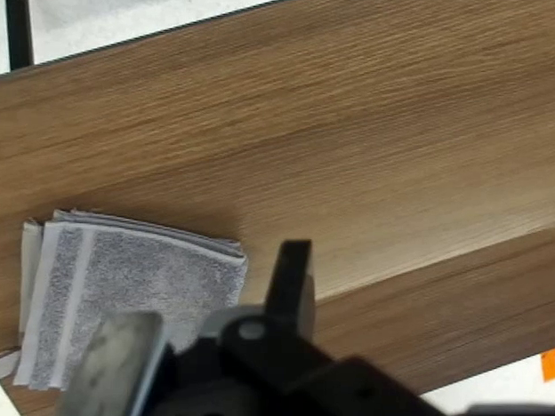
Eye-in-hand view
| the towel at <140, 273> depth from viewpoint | 57 cm. |
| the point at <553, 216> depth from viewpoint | 61 cm. |
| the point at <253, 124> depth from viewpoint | 54 cm. |
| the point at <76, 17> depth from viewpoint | 112 cm. |
